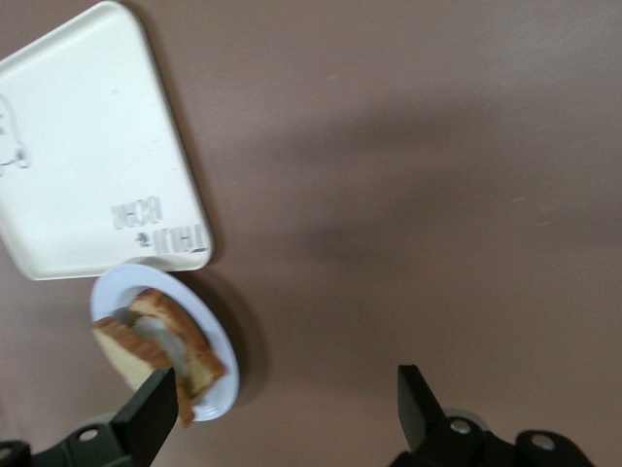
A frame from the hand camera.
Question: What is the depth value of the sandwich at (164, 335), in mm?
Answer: Approx. 420 millimeters.

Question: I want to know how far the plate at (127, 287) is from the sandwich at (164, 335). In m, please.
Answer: Approx. 0.076 meters.

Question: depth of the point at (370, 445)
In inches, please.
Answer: Approx. 16.3 inches.

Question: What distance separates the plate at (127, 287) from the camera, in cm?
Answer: Approx. 44.3 centimeters.

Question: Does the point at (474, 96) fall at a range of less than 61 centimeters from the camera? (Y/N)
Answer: Y.

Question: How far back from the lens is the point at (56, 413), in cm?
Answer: Approx. 74.3 centimeters.

